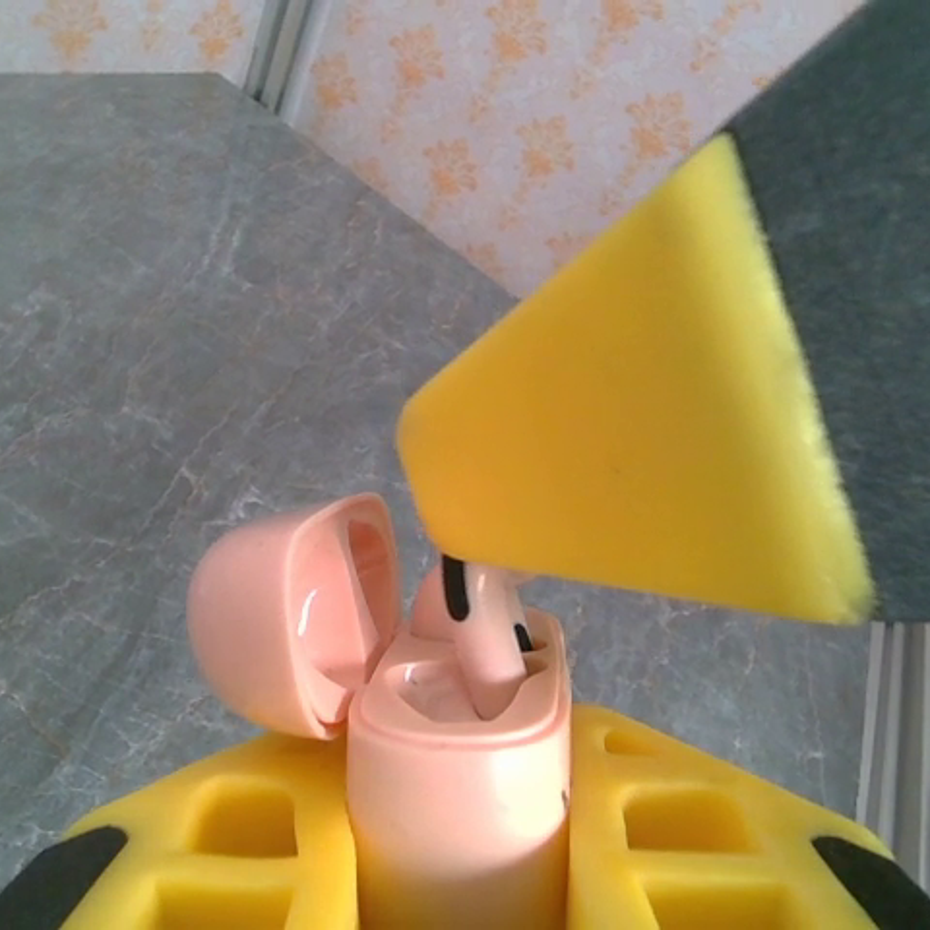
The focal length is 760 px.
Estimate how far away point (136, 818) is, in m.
0.06
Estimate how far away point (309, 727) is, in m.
0.07
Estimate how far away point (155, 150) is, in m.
0.54
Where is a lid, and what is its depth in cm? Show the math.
Location: (295, 595)
Endpoints: (274, 518), (332, 737)
Size in the image = √((332 − 274)² + (737 − 518)²) = 227 px
Actual size ≈ 2.1 cm
Distance = focal length × actual size ÷ size in the image = 760 × 2.1 ÷ 227 = 7.0 cm
